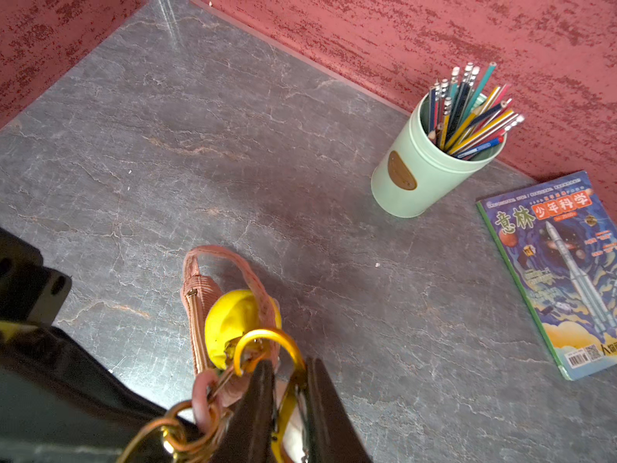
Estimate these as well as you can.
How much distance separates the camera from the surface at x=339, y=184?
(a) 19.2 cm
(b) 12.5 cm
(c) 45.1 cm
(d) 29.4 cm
c
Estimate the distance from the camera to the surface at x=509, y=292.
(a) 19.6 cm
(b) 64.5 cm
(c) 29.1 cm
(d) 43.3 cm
d
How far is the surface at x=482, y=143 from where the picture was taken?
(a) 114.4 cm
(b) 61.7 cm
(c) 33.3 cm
c
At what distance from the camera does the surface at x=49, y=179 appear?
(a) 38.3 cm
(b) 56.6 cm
a
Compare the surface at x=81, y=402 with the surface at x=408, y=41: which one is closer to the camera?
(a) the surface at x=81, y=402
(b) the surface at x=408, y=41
a
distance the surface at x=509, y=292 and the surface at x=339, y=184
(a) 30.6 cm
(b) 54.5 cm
a
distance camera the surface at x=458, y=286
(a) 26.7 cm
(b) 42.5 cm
b
